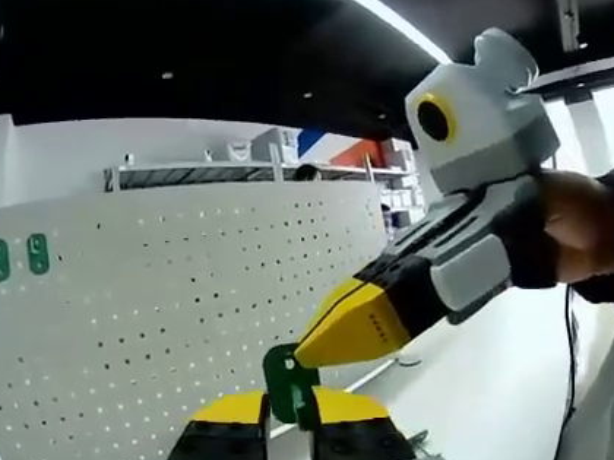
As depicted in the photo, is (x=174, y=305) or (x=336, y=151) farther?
(x=336, y=151)

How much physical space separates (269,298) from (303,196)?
166mm

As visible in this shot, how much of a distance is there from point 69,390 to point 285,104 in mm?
3601

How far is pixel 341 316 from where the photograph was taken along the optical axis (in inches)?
4.57

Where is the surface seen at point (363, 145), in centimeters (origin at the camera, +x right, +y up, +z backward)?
(94.5, 140.9, -496.4)

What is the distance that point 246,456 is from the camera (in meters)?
0.059

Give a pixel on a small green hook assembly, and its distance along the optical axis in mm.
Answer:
(290,380), 129 mm

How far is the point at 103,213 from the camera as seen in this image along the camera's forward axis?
28.9 centimetres

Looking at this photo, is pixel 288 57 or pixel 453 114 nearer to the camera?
pixel 453 114

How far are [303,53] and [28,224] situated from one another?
3.028 m

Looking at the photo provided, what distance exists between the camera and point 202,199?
0.373 m

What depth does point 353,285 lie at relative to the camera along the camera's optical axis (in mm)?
145

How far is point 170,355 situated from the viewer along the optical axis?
1.032 feet

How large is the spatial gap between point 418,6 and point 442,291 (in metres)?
3.223

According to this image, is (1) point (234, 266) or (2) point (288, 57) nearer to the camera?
(1) point (234, 266)

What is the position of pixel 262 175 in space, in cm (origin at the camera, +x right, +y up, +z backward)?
(-45.2, 55.5, -311.6)

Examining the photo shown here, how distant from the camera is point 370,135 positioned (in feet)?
16.235

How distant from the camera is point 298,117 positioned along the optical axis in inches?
148.97

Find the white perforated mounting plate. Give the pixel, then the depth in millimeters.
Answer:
(165,319), 320 millimeters

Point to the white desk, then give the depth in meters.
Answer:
[486, 393], 0.362 meters
